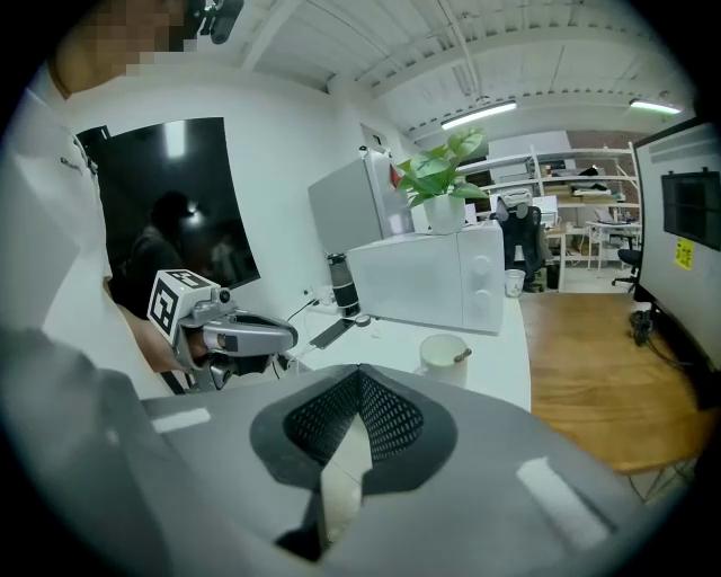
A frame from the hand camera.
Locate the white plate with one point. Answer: no white plate visible
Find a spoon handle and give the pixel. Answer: x=461, y=357
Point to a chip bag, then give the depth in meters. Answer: not visible
